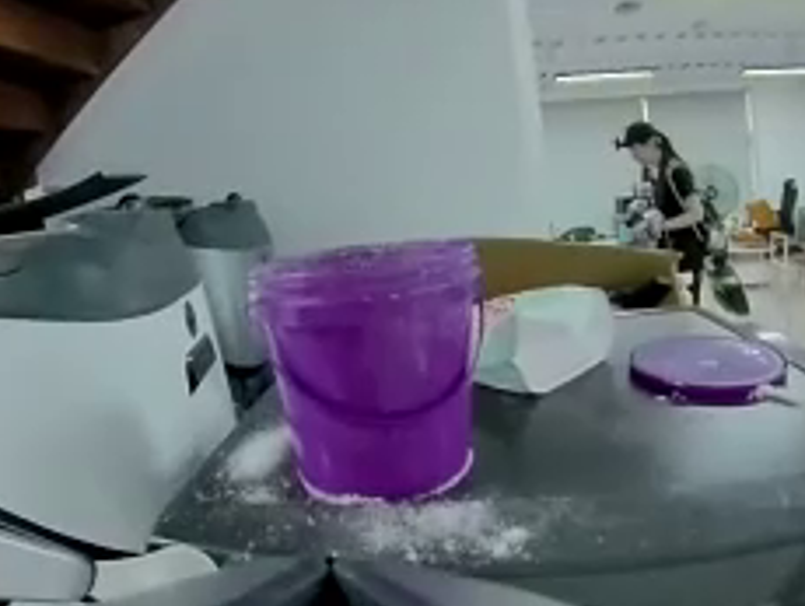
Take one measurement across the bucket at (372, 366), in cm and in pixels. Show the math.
Real size ≈ 13.6 cm
Opposite edges: (274, 371), (474, 371)
Size in the image = 474 − 274 = 200 px
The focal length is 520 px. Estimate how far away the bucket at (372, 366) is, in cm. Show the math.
Distance = focal length × real size ÷ size in the image = 520 × 13.6 ÷ 200 = 35.4 cm
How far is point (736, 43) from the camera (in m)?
4.05
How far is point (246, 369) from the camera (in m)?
1.30
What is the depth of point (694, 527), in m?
0.27
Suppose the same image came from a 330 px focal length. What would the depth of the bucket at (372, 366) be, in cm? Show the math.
Distance = focal length × real size ÷ size in the image = 330 × 13.6 ÷ 200 = 22.4 cm
